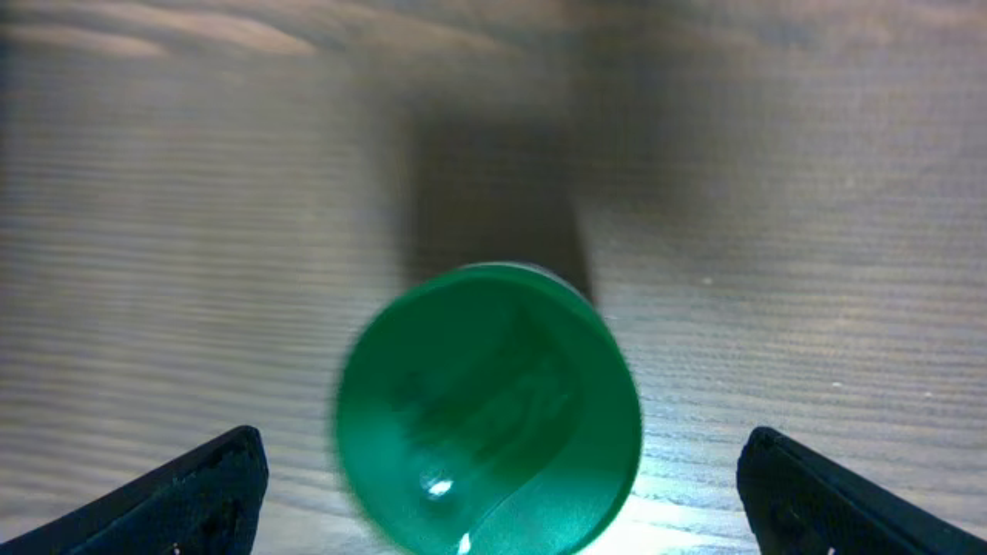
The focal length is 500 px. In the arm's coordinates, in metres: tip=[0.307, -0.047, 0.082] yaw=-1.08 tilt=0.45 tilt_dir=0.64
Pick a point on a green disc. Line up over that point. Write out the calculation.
Green disc: pixel (488, 410)
Spot straight below the gripper: (494, 446)
Gap right in the picture ≈ -0.002 m
Gap up in the picture ≈ 0.008 m
Picture right, in the arm's axes = (cos(yaw), sin(yaw)) = (cos(-1.08), sin(-1.08)) = (0.471, -0.882)
Picture up, in the arm's axes = (-sin(yaw), cos(yaw)) = (0.882, 0.471)
Move = gap right * picture right + gap up * picture up = -0.002 * (0.471, -0.882) + 0.008 * (0.882, 0.471) = (0.006, 0.006) m
Goal = tip + move = (0.307, -0.047) + (0.006, 0.006) = (0.313, -0.041) m
Length of the move = sqrt(0.006^2 + 0.006^2) = 0.008 m
Lined up already (within 0.02 m)? 0.008 < 0.02, so yes
